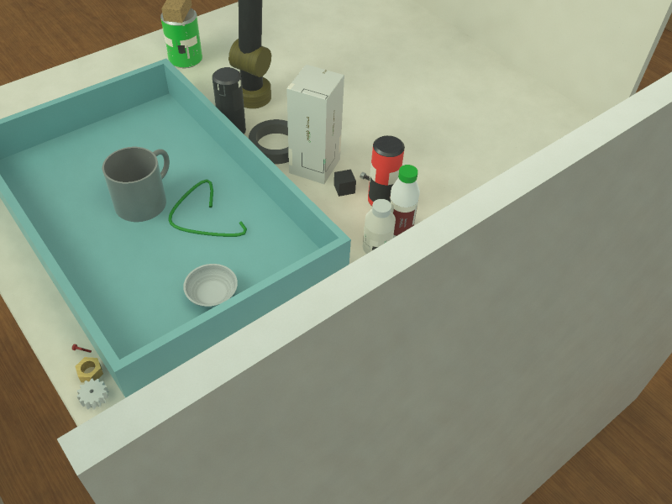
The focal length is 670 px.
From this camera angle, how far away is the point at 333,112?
1157mm

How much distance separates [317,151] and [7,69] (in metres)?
1.895

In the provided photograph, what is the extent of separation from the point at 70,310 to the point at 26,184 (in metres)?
0.315

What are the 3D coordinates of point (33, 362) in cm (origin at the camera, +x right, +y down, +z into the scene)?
(-78.4, 28.6, 174.4)

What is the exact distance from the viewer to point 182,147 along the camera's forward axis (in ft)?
4.242

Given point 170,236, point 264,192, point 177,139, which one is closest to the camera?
point 170,236

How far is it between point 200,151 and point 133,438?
1051 millimetres

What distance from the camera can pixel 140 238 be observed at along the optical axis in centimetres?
114.1

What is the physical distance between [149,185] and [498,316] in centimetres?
76.4

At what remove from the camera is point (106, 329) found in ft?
3.348

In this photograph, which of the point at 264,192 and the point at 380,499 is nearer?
the point at 380,499

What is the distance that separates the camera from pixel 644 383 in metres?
1.621

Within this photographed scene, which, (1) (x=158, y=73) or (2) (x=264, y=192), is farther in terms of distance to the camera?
(1) (x=158, y=73)

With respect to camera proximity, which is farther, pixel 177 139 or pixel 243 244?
pixel 177 139

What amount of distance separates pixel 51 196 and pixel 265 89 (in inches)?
18.23

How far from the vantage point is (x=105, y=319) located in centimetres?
103.2

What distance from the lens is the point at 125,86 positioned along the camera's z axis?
1324 mm

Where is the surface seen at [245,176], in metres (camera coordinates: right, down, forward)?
(-0.167, -0.139, 1.246)

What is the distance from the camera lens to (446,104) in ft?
4.630

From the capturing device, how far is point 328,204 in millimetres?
1211

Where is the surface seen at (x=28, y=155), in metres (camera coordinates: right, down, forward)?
(-0.577, -0.180, 1.263)

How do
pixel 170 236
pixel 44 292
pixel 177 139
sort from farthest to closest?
pixel 177 139 > pixel 170 236 > pixel 44 292

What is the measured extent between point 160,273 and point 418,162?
52.8cm
